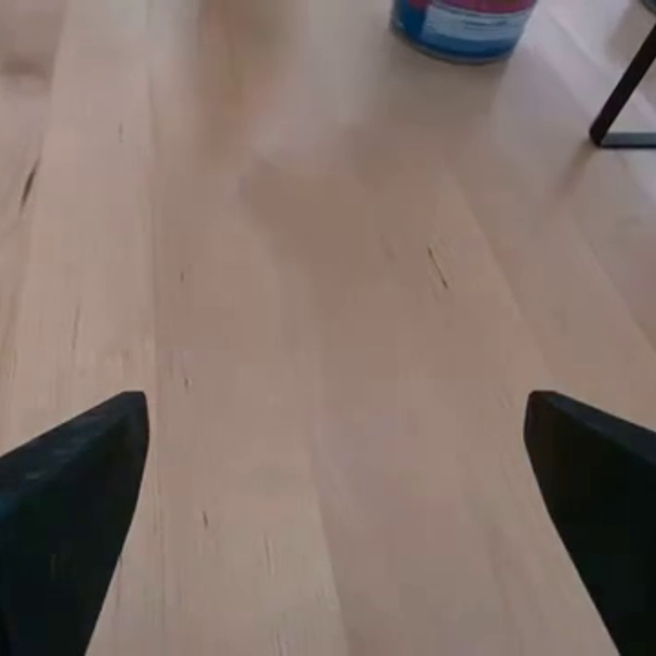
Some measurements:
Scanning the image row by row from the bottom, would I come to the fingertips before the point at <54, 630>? No.
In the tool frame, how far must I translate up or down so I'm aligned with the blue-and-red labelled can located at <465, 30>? Move the gripper 9.7 cm up.
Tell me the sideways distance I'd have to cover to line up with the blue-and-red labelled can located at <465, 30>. About 9.6 cm right, I think.
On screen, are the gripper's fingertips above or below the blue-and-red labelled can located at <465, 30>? The gripper's fingertips appear below the blue-and-red labelled can located at <465, 30> in the image.
